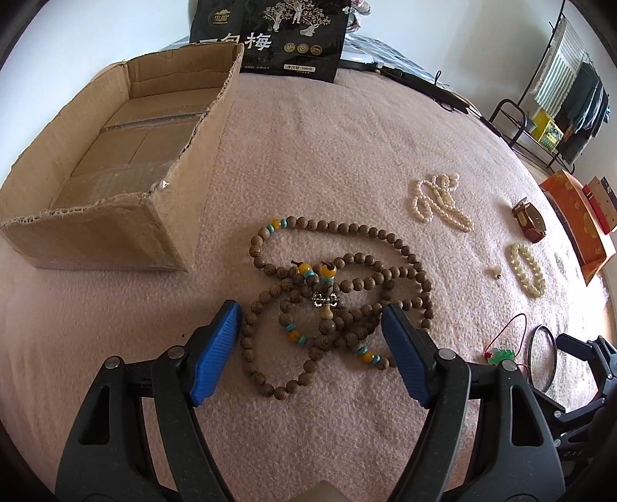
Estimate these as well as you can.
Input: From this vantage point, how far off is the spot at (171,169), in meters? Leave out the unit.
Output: 0.071
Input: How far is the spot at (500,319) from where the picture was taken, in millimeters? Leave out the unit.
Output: 132
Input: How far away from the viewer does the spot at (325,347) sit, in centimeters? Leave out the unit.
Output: 10.7
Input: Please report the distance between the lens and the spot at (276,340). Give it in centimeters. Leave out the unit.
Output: 10.7
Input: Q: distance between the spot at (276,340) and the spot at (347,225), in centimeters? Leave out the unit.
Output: 8.0
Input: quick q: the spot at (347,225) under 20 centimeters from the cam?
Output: yes
